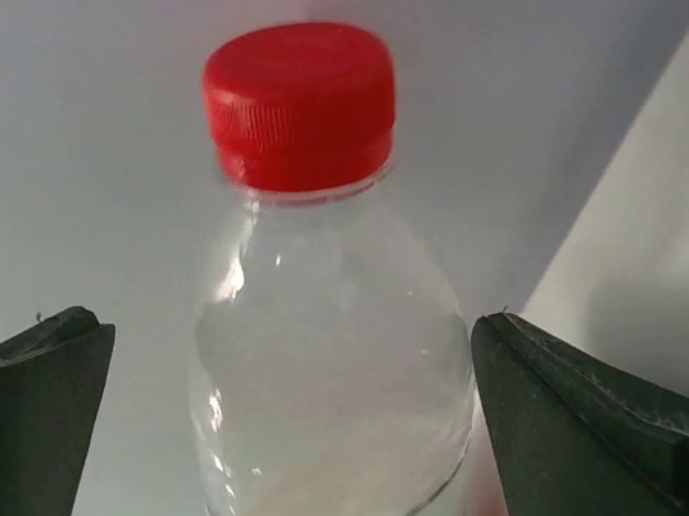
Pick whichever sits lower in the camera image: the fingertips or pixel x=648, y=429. pixel x=648, y=429
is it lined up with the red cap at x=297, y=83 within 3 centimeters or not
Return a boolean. false
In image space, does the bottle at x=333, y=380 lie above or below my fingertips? below
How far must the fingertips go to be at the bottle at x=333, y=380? 2.2 centimeters
